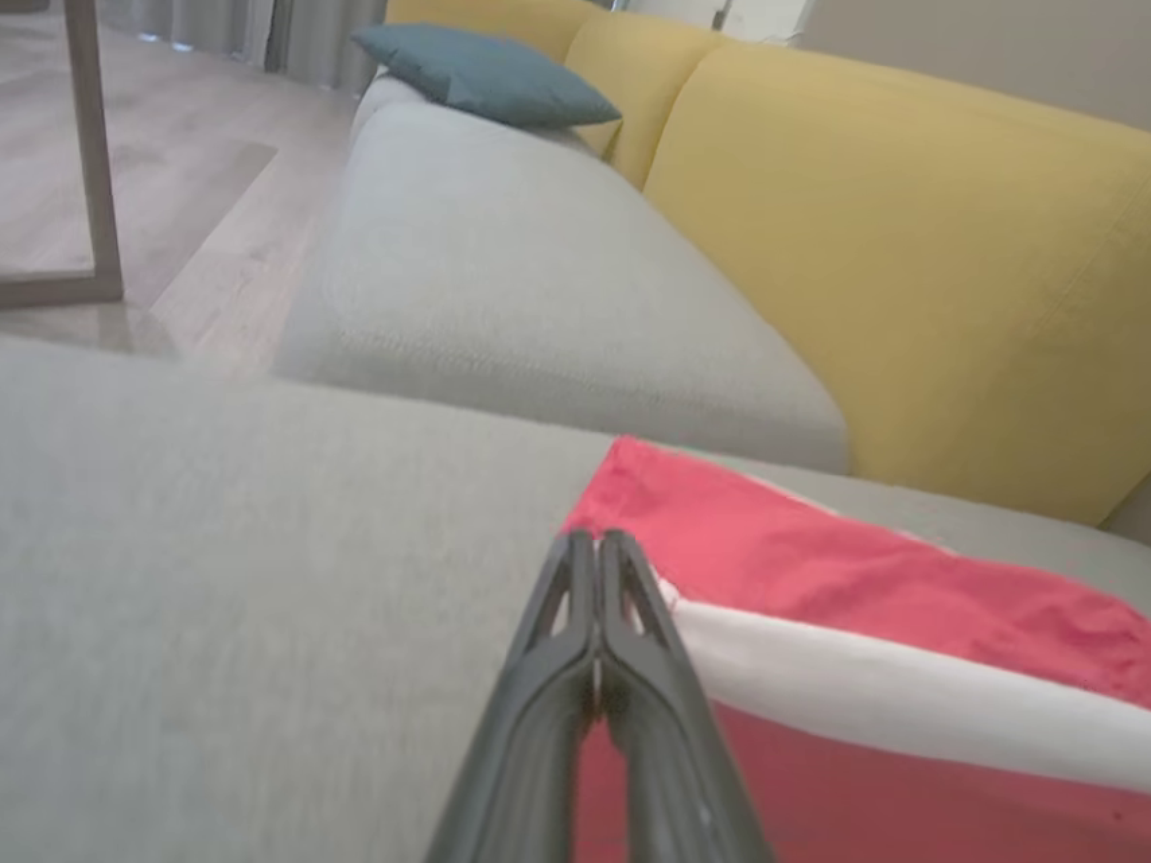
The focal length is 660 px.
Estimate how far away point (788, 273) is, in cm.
90.9
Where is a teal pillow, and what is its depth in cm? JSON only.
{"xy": [475, 72], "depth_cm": 138.9}
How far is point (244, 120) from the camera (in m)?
2.129
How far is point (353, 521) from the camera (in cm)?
27.3
